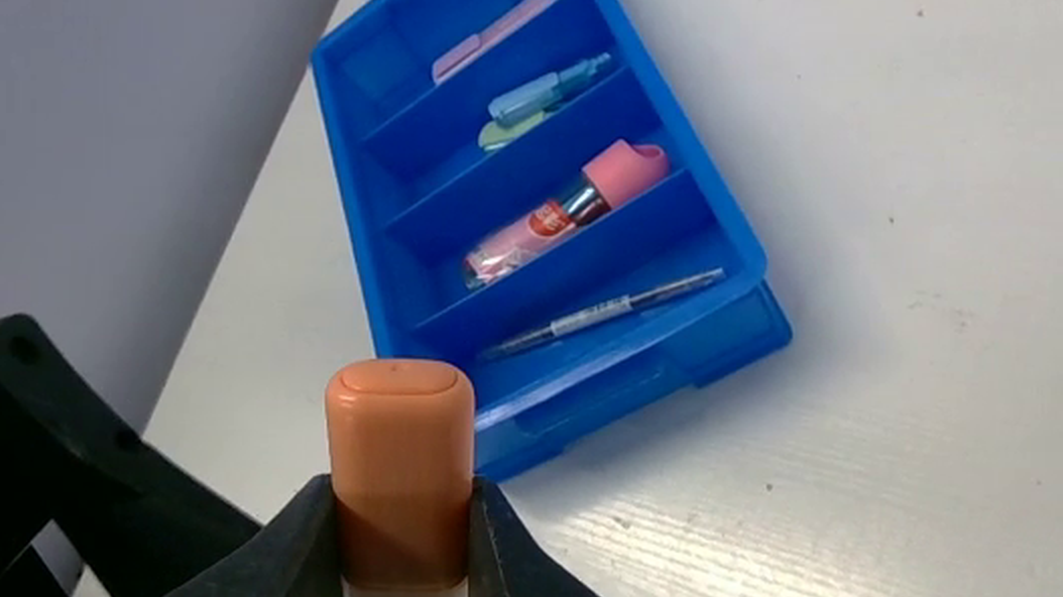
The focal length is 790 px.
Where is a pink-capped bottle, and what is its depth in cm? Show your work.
Position in the image: (626, 170)
Opposite edges: (464, 276), (658, 146)
Apparent span = √((658 - 464)² + (276 - 146)²) = 234 px
Real span ≈ 13.3 cm
Depth = focal length × real span / apparent span = 790 × 13.3 / 234 = 44.9 cm
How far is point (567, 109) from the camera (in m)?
0.453
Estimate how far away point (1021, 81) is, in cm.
38.0
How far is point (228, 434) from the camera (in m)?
0.618
